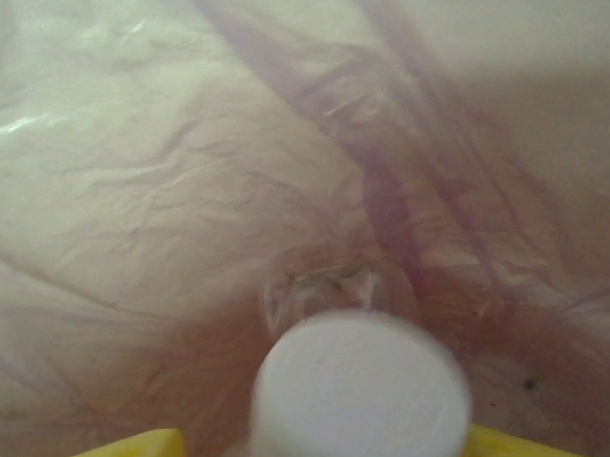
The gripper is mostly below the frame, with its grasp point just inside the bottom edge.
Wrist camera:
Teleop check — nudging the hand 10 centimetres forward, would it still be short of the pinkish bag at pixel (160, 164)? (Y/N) N
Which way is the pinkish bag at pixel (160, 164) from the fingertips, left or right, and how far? Roughly 4 centimetres left for the pinkish bag at pixel (160, 164).
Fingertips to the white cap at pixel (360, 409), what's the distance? 3 centimetres from the fingertips.
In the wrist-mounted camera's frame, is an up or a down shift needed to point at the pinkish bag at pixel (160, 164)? Camera frame says up.
